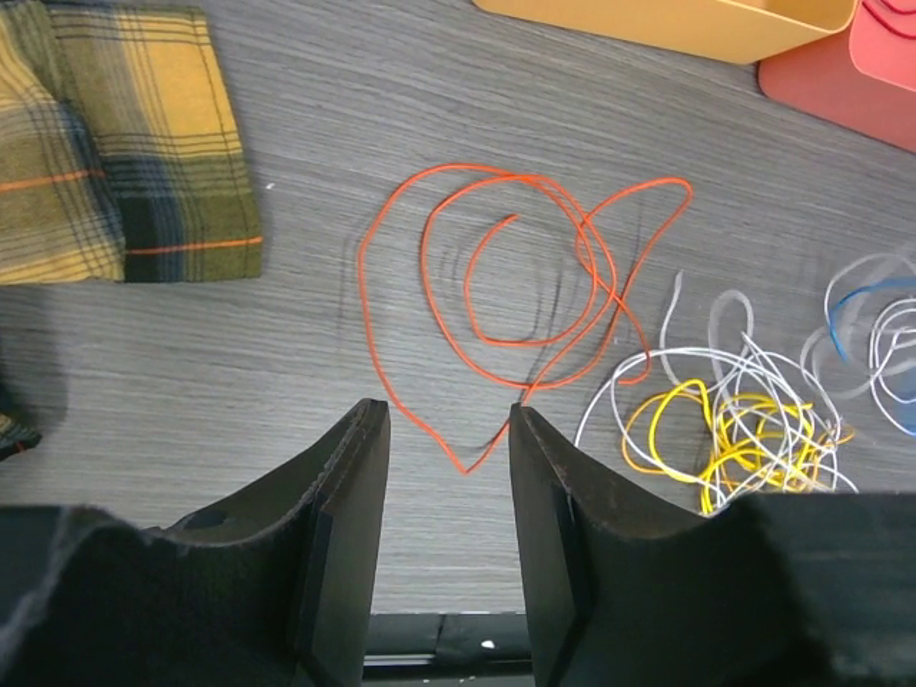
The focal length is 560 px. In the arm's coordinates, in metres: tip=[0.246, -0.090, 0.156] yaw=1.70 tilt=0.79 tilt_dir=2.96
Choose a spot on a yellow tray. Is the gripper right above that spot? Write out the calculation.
Yellow tray: at (742, 32)
Going straight down, the gripper lands at: (366, 345)
Error right in the picture ≈ 0.178 m
Error up in the picture ≈ 0.154 m
Picture right, in the arm's axes = (cos(yaw), sin(yaw)) = (cos(1.70), sin(1.70)) = (-0.129, 0.992)
Picture up, in the arm's axes = (-sin(yaw), cos(yaw)) = (-0.992, -0.129)
Move = error right * picture right + error up * picture up = 0.178 * (-0.129, 0.992) + 0.154 * (-0.992, -0.129) = (-0.176, 0.157) m
New position = tip + move = (0.246, -0.090) + (-0.176, 0.157) = (0.070, 0.067) m
Length of the move = sqrt((-0.176)^2 + 0.157^2) = 0.236 m
Lined up (within 0.02 m)? 0.236 >= 0.02, so no
